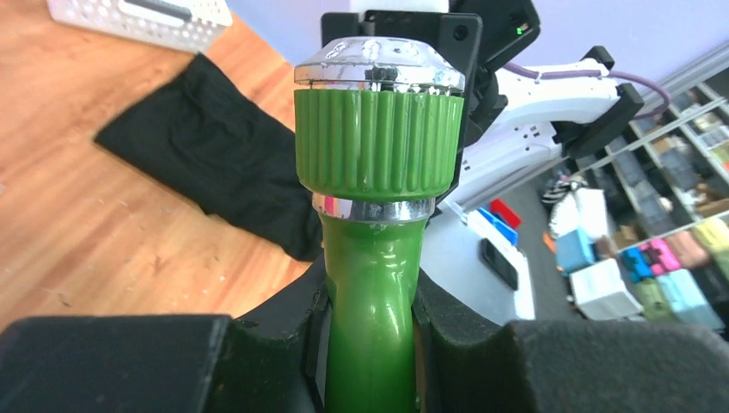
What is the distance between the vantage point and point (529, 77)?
396 millimetres

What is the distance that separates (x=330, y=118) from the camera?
73 millimetres

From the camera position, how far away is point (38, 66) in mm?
411

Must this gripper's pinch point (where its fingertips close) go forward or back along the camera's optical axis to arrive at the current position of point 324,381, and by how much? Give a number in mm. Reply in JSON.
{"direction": "back", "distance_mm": 58}

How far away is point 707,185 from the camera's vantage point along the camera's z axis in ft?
12.52

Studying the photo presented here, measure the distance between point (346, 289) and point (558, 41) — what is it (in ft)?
2.59

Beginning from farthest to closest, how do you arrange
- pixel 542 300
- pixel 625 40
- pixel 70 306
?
pixel 542 300 → pixel 625 40 → pixel 70 306

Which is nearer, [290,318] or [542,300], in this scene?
[290,318]

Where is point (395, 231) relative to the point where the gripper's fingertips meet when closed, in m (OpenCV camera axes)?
(0.006, -0.014, -0.069)

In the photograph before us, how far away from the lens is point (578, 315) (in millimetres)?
3556

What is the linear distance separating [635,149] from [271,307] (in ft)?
18.20

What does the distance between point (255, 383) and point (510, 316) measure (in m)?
0.92

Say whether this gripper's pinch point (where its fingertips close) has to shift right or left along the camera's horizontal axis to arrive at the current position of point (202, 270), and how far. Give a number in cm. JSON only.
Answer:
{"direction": "left", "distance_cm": 19.5}

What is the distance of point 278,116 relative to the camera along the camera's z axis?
0.65m

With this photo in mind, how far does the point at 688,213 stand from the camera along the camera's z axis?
377.9cm

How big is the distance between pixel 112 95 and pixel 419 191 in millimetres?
523

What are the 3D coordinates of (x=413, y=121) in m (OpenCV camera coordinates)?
(0.008, -0.017, 0.073)

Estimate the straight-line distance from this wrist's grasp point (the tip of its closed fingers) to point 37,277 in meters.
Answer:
0.34

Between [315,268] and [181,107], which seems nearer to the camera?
[315,268]

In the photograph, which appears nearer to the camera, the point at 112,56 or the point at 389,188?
the point at 389,188

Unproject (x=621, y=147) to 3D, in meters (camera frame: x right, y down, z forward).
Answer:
(3.128, -0.786, 4.595)

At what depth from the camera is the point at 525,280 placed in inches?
40.13

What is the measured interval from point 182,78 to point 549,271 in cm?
383.8

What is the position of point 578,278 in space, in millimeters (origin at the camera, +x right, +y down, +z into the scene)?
(2028, 665, 3610)

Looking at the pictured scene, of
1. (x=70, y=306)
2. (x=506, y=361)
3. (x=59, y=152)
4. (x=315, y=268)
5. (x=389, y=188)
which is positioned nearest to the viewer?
(x=506, y=361)

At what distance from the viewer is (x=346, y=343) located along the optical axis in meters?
0.08
